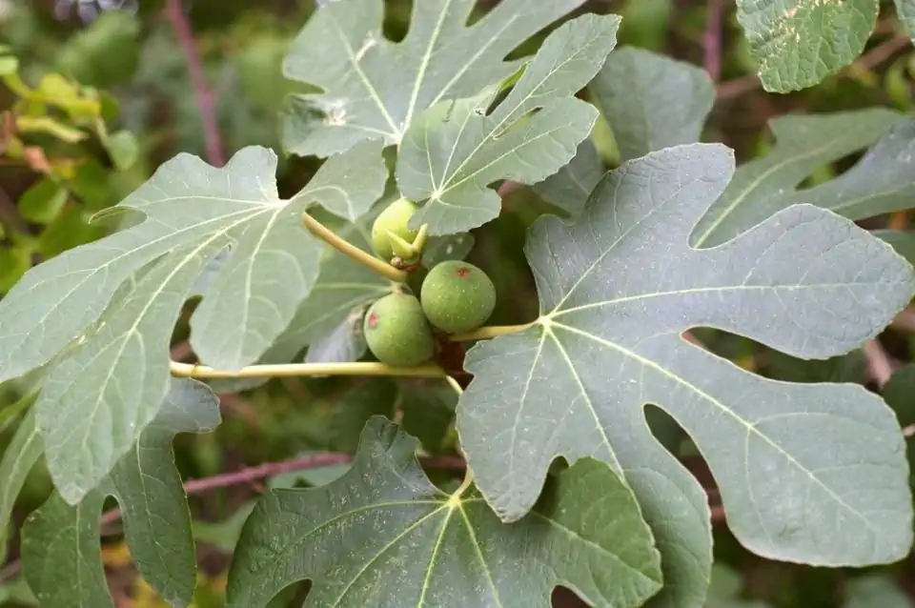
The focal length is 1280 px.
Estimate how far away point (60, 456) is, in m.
0.423
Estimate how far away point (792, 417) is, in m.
0.434
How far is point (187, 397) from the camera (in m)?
0.515
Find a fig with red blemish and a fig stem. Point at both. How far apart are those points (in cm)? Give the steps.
Fig with red blemish: pixel (398, 331), depth ≈ 49.4 cm
Fig stem: pixel (308, 371), depth ≈ 50.2 cm
Offset across the image ≈ 3.9 cm
Depth offset = 50.2 - 49.4 = 0.8 cm
Total distance = sqrt(offset across the image^2 + depth offset^2) = sqrt(3.9^2 + 0.8^2) = 4.0 cm
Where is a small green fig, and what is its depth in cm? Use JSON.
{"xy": [457, 296], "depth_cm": 48.3}
